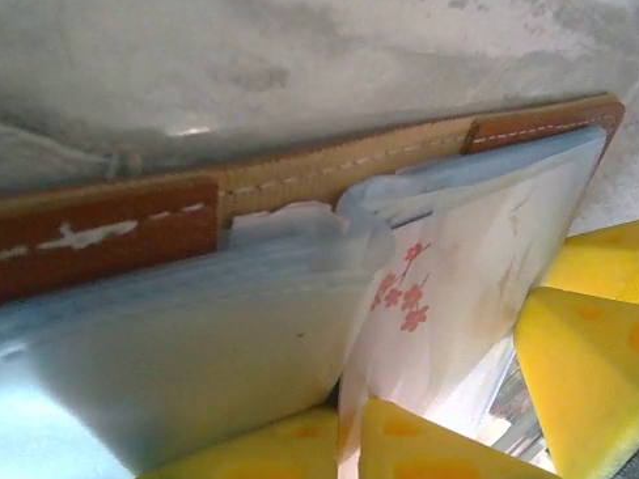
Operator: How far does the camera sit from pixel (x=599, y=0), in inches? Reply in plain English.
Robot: In this image, the depth of pixel (x=599, y=0) is roughly 3.3 in.
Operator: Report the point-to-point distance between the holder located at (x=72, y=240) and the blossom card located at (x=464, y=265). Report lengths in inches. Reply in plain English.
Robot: Measured point to point, the holder located at (x=72, y=240) and the blossom card located at (x=464, y=265) are 2.5 in apart.
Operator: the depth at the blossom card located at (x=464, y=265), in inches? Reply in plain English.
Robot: The distance between the lens and the blossom card located at (x=464, y=265) is 3.4 in.
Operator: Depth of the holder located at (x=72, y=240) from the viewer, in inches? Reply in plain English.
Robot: From the lens, the holder located at (x=72, y=240) is about 1.7 in away.
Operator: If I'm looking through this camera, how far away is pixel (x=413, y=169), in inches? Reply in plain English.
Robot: The depth of pixel (x=413, y=169) is 2.8 in.
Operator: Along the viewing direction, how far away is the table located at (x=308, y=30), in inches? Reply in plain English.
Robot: The depth of the table located at (x=308, y=30) is 2.0 in.
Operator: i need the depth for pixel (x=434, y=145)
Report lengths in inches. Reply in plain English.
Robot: The depth at pixel (x=434, y=145) is 2.8 in.
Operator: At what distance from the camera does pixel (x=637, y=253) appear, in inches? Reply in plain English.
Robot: Looking through the camera, pixel (x=637, y=253) is about 4.6 in away.
